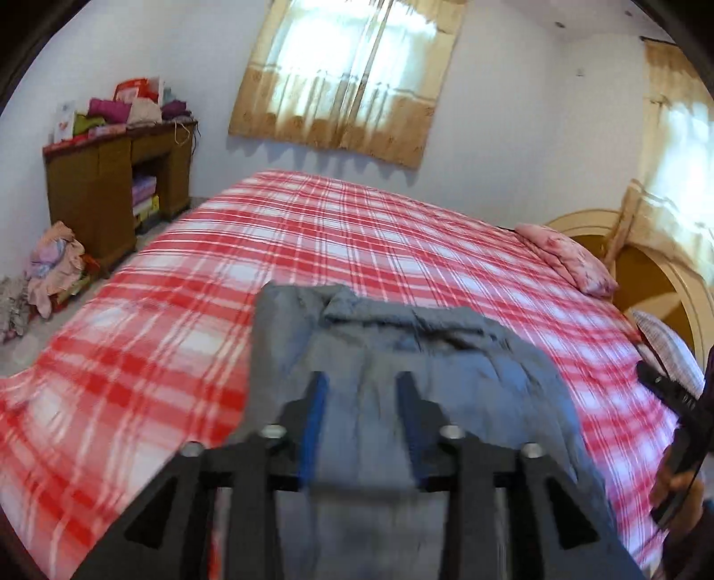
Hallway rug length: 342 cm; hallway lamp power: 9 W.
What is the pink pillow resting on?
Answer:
The pink pillow is resting on the bed with the red and white plaid cover.
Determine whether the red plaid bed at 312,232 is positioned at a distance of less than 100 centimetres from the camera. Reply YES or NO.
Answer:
YES
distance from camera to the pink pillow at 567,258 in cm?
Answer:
92.7 centimetres
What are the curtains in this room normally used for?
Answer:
They are used to cover the windows, blocking light and giving privacy.
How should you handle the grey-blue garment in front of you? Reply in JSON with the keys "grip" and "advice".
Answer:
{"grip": "gentle pinch on an edge", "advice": "Lift it slowly and avoid catching the bedding underneath."}
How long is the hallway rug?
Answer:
The hallway rug is 342 cm long.
